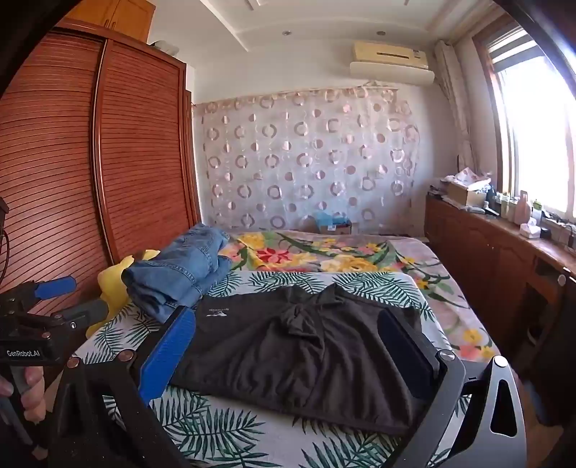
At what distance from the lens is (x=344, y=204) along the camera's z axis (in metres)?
2.108

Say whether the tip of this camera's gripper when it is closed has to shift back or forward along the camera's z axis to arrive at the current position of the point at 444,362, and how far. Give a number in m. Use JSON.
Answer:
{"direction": "back", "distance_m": 0.072}

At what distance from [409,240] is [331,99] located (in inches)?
59.79

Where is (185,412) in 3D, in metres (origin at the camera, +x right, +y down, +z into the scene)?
(-0.092, 0.151, 0.149)

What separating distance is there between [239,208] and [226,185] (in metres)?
0.292

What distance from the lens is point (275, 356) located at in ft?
0.733

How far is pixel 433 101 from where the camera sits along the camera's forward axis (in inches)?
60.56

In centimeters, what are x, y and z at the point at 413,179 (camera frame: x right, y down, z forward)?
(123.4, -66.9, 184.5)

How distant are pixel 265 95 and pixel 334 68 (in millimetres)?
768

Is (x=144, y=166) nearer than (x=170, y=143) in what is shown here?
Yes

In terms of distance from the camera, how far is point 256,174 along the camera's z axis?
219.0cm

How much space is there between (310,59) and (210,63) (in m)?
1.195

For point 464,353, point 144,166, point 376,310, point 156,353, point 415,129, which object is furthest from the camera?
point 415,129

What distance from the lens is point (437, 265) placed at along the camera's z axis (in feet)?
3.134

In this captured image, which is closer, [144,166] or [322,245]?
[144,166]

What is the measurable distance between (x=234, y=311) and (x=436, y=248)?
197.2 cm

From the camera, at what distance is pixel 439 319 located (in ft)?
1.943

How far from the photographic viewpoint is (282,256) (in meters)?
1.220

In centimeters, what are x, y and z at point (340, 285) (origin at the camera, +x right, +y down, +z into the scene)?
(9.4, 6.4, 38.0)

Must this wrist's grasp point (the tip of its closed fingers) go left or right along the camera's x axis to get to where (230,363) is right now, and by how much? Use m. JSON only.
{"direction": "left", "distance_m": 0.061}

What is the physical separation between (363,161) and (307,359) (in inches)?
82.04

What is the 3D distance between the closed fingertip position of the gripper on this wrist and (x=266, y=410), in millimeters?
113

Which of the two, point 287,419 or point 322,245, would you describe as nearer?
point 287,419

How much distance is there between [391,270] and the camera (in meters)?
0.971

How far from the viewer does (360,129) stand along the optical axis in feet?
6.050

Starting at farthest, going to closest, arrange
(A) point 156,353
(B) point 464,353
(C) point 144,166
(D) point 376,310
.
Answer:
(C) point 144,166 → (B) point 464,353 → (D) point 376,310 → (A) point 156,353

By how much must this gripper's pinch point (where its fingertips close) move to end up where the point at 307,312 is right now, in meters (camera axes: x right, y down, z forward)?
(0.028, 0.050, 0.167)
